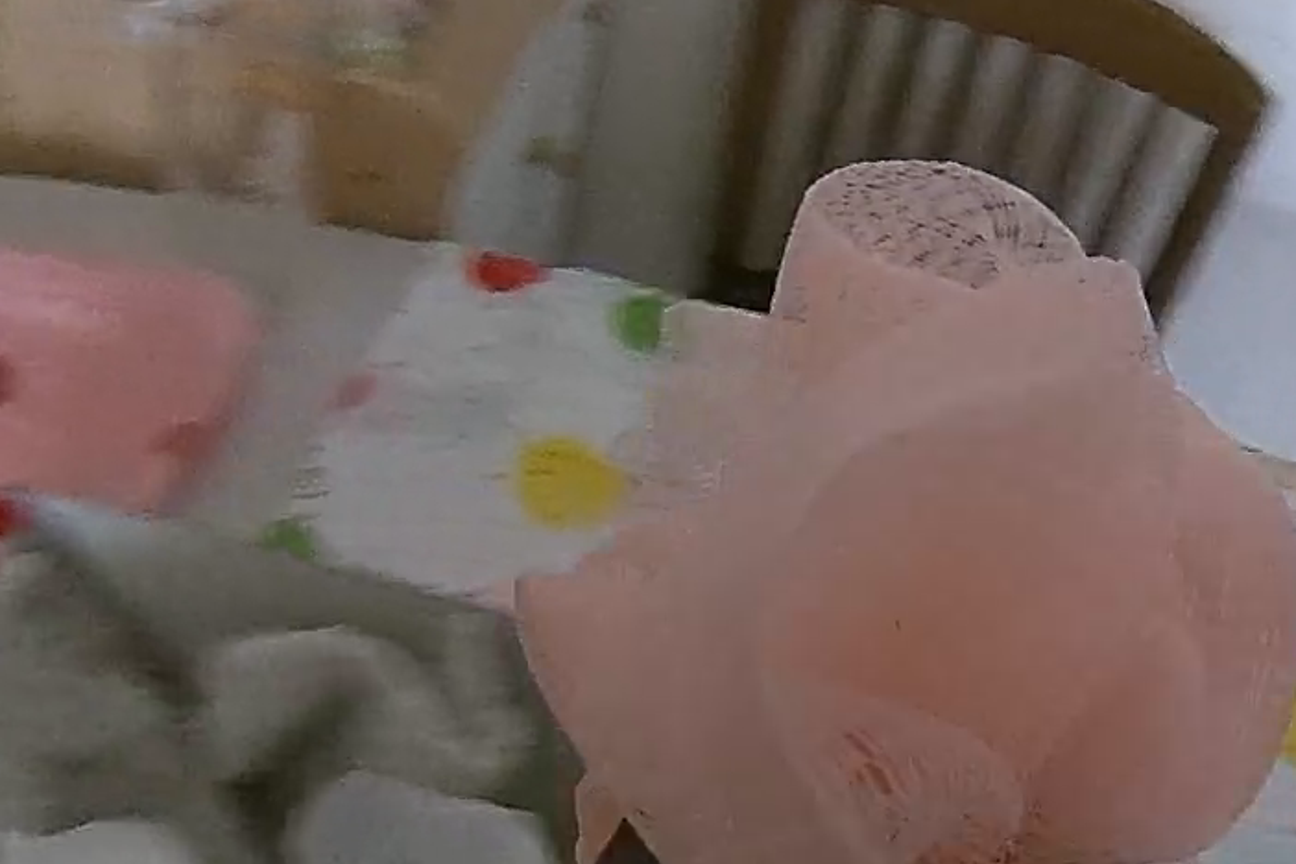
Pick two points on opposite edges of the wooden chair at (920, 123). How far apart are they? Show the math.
True size ~ 45.0 cm
Opposite edges: (728, 96), (1242, 170)
Size in pixels = sqrt((1242 - 728)**2 + (170 - 96)**2) = 519 px
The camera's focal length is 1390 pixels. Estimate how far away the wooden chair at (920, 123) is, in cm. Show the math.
Distance from the camera = focal length * true size / size in pixels = 1390 * 45.0 / 519 = 120.5 cm
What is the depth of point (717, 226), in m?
1.260
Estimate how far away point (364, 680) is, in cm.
32.0
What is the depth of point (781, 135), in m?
1.223
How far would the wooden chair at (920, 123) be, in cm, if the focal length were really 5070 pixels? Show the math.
Distance from the camera = focal length * true size / size in pixels = 5070 * 45.0 / 519 = 439.6 cm
